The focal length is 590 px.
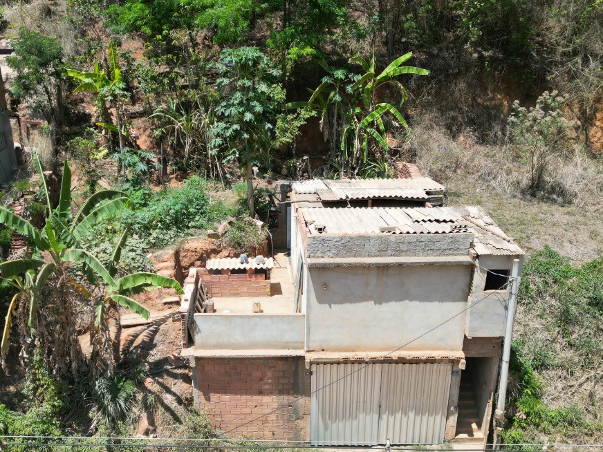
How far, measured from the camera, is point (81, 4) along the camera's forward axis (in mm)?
22752

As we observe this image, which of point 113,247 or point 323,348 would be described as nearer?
point 323,348

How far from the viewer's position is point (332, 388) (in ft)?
39.3

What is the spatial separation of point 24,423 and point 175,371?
313 cm

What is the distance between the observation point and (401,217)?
40.1 ft

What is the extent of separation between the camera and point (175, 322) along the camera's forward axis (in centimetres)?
1342

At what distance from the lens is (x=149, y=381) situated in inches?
491

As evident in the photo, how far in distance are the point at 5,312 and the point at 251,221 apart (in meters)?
6.39

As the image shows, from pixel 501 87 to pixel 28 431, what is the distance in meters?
19.2

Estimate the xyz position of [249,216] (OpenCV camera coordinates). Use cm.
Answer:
(-143, -25, 1631)

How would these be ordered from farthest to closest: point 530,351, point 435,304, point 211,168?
point 211,168 → point 530,351 → point 435,304

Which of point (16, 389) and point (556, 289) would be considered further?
point (556, 289)

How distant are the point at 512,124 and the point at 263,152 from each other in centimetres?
991

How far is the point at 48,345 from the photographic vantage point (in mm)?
11775

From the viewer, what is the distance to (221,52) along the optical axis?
1785cm

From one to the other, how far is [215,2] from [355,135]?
19.2 ft

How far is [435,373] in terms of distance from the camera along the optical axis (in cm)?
1193

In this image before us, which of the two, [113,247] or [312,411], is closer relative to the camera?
[312,411]

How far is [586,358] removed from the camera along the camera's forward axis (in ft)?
44.8

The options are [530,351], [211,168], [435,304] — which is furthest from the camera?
[211,168]

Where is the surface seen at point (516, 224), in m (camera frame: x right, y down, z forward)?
(6.22, -0.01, 17.48)

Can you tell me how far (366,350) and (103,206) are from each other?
19.6 feet

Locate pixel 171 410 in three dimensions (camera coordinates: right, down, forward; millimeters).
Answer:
(-2761, 3918, 12242)
